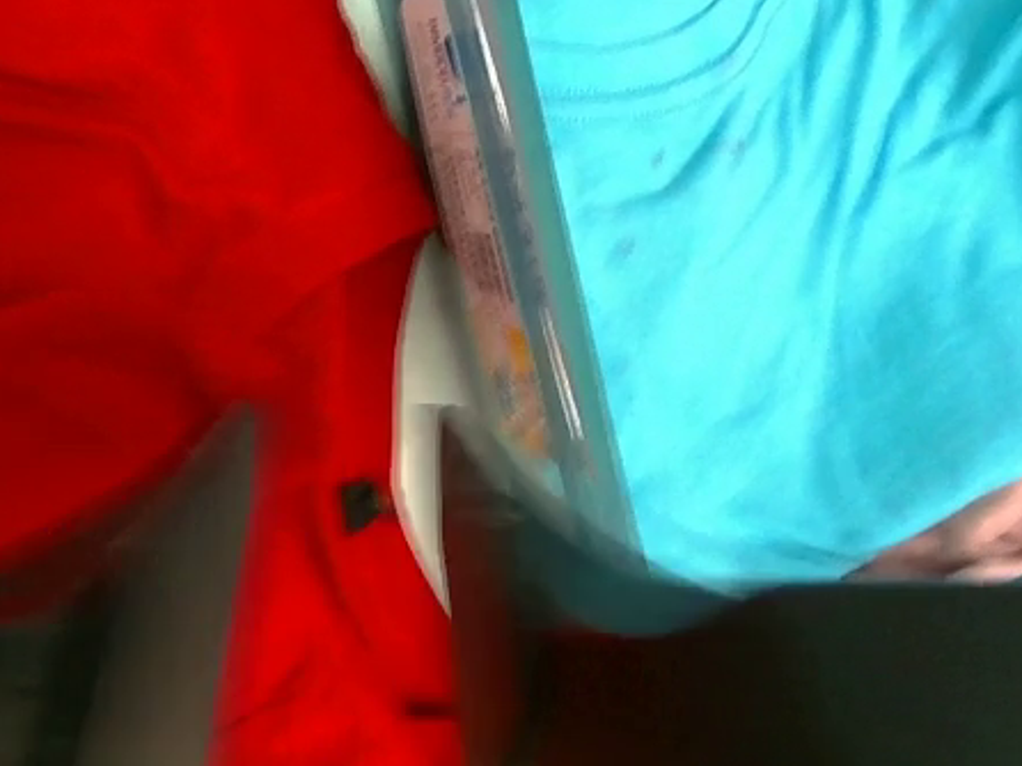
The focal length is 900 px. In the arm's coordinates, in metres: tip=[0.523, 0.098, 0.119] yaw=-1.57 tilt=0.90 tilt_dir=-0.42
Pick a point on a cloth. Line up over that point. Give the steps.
Cloth: pixel (823, 83)
Where the gripper would land: (183, 358)
Offset right in the image ≈ 0.208 m
Offset up in the image ≈ 0.086 m
Image right, in the arm's axes = (cos(yaw), sin(yaw)) = (cos(-1.57), sin(-1.57)) = (0.001, -1.000)
Image up, in the arm's axes = (-sin(yaw), cos(yaw)) = (1.000, 0.001)
Move = offset right × image right + offset up × image up = 0.208 × (0.001, -1.000) + 0.086 × (1.000, 0.001) = (0.086, -0.208) m
Goal = tip + move = (0.523, 0.098) + (0.086, -0.208) = (0.609, -0.110) m
Distance to move = √(0.086² + (-0.208)²) = 0.225 m
Lined up before moving (within 0.02 m)? 0.225 ≥ 0.02, so no
